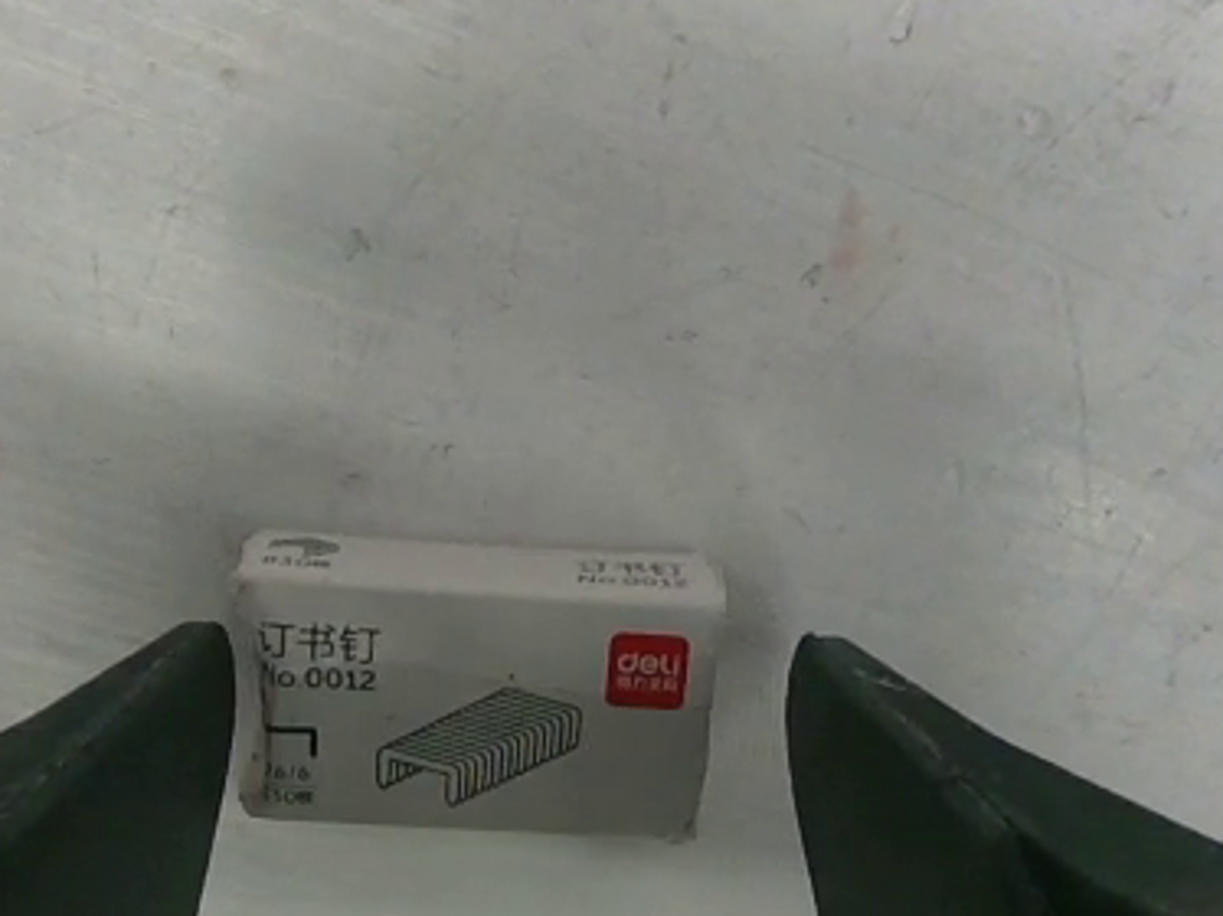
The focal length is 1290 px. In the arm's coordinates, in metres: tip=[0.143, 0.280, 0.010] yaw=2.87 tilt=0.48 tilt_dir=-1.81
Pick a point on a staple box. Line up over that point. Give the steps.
Staple box: pixel (443, 682)
Spot straight below the gripper: (507, 658)
Error right in the picture ≈ -0.007 m
Error up in the picture ≈ 0.003 m
Picture right, in the arm's axes = (cos(yaw), sin(yaw)) = (cos(2.87), sin(2.87)) = (-0.963, 0.268)
Picture up, in the arm's axes = (-sin(yaw), cos(yaw)) = (-0.268, -0.963)
Move = error right × picture right + error up × picture up = -0.007 × (-0.963, 0.268) + 0.003 × (-0.268, -0.963) = (0.006, -0.005) m
New position = tip + move = (0.143, 0.280) + (0.006, -0.005) = (0.149, 0.275) m
Distance to move = √(0.006² + (-0.005)²) = 0.008 m
Lined up already (within 0.02 m)? 0.008 < 0.02, so yes
